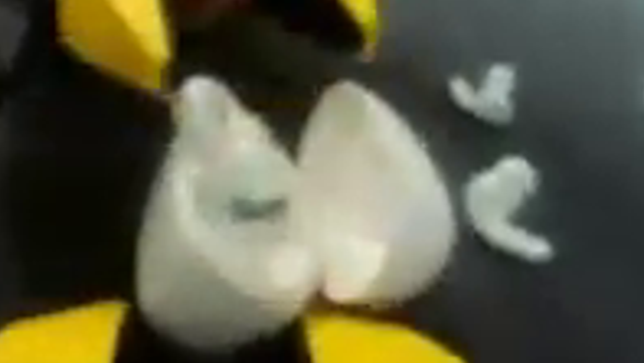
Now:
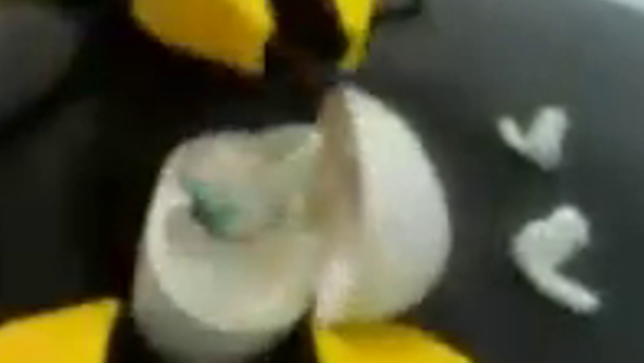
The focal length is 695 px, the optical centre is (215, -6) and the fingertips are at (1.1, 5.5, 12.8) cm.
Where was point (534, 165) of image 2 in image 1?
[484, 122]
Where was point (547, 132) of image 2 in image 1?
[496, 89]
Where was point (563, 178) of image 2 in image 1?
[513, 133]
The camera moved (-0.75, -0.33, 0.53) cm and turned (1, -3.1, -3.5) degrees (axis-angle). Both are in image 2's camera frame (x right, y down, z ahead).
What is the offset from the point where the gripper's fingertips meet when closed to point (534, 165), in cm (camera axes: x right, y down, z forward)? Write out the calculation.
Match in image 1: (484, 122)
Lens distortion: too large to triangulate
Depth by eye ≈ 23.7 cm
Right of the camera ≈ 12.0 cm
Down from the camera ≈ 6.4 cm
Offset = (right, down, depth) − fingertips = (12.0, 6.4, 23.7) − (1.1, 5.5, 12.8) = (10.9, 0.9, 10.9) cm
Would the fingertips close on that exact spot? no
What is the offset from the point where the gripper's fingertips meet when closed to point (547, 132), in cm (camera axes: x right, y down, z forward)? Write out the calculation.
Match in image 1: (496, 89)
Lens distortion: too large to triangulate
Depth by eye ≈ 23.8 cm
Right of the camera ≈ 12.6 cm
Down from the camera ≈ 5.2 cm
Offset = (right, down, depth) − fingertips = (12.6, 5.2, 23.8) − (1.1, 5.5, 12.8) = (11.5, -0.3, 11.0) cm
Would the fingertips close on that exact spot? no
